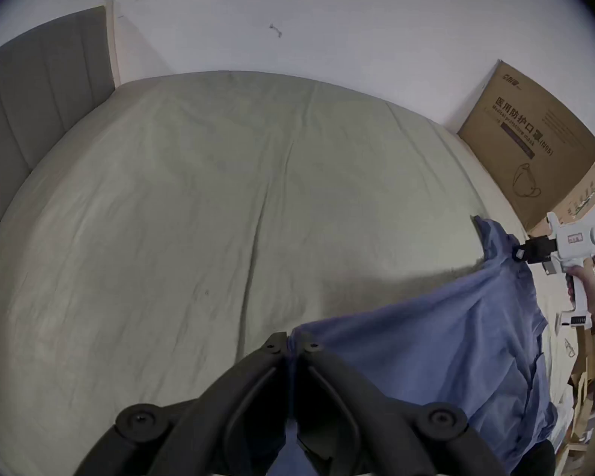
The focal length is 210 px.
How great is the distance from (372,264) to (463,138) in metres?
1.037

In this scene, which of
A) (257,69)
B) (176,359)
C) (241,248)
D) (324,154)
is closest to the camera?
(176,359)

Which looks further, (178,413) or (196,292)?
(196,292)

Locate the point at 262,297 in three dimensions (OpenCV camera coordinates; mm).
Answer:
(-33, 56, 194)

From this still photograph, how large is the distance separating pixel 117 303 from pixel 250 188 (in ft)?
0.676

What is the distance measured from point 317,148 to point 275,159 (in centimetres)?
8.9

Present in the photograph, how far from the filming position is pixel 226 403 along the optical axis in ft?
0.167

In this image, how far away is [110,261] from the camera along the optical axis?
0.568ft

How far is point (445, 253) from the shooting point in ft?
0.927

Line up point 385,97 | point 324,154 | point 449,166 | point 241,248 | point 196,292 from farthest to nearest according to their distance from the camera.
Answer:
point 385,97
point 449,166
point 324,154
point 241,248
point 196,292

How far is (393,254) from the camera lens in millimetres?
256

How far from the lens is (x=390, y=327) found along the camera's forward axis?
0.194 meters

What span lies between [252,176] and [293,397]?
0.259 metres

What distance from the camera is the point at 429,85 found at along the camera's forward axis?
24.70 inches

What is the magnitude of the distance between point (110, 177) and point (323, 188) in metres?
0.323

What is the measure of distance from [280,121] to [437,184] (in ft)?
1.160

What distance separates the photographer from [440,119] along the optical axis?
2.465 ft

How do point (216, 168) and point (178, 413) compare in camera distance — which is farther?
point (216, 168)

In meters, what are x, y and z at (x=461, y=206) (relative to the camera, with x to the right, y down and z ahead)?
(0.354, -0.071, 0.374)

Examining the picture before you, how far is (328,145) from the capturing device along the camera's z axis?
1.197 ft

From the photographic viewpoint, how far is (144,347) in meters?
0.142

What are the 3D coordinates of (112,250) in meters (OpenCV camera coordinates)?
(-0.207, 0.012, 0.180)

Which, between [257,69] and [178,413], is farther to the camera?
[257,69]
